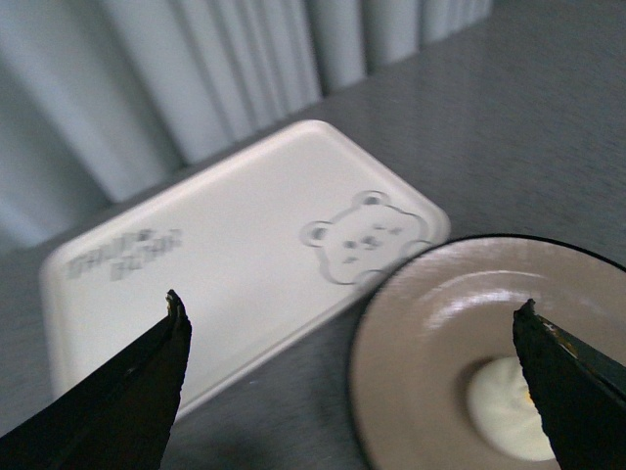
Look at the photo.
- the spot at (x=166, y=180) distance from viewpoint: 502 millimetres
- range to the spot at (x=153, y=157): 500 millimetres
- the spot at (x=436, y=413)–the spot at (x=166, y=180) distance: 412 millimetres
